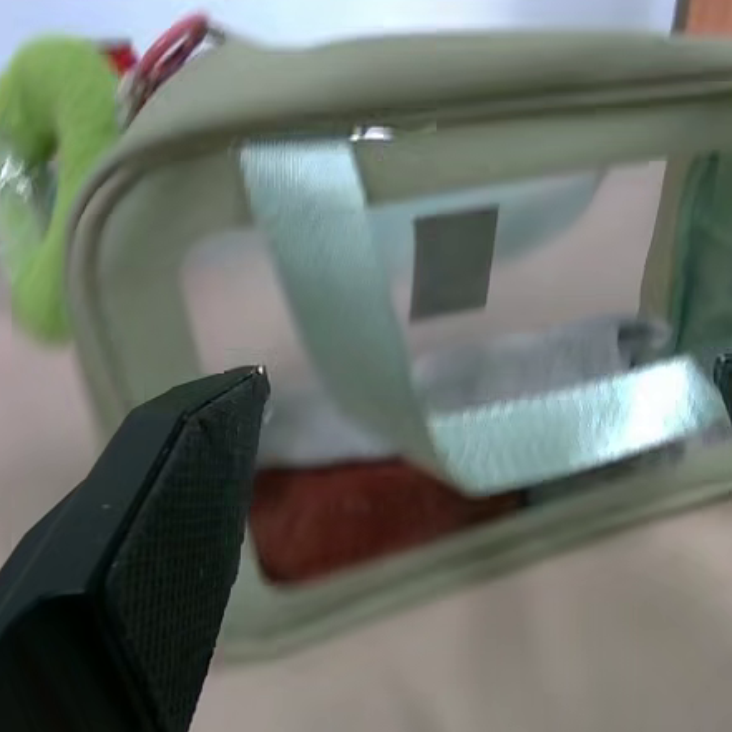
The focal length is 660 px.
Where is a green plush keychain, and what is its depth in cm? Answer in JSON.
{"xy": [55, 93], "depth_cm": 16.2}
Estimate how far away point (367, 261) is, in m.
0.15
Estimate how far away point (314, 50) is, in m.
0.15
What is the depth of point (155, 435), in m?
0.07
